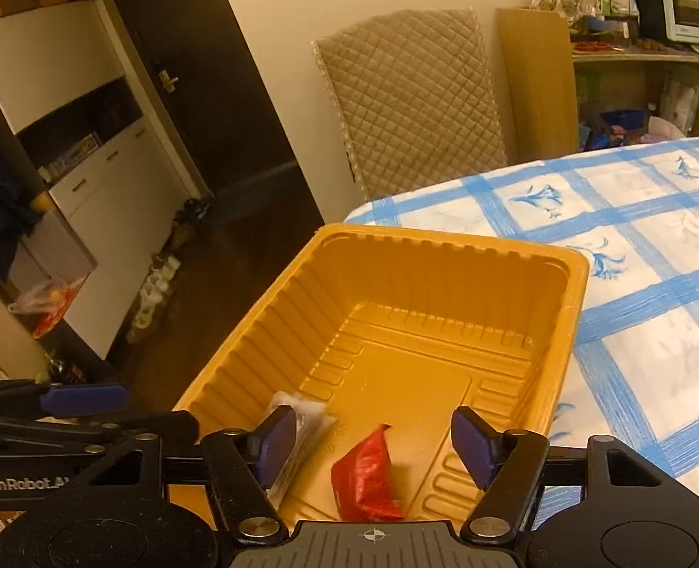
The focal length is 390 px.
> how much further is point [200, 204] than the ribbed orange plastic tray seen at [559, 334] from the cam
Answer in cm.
I'd say 256.6 centimetres.
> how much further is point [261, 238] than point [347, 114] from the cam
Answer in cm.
I'd say 123.7 centimetres.
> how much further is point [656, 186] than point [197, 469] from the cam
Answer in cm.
I'd say 26.1 centimetres.
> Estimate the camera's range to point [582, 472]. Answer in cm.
7.1 centimetres, roughly.
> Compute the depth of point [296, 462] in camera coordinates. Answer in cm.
23.8 centimetres from the camera.
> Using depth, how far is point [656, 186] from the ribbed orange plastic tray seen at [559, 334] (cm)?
My estimate is 32.2 centimetres.
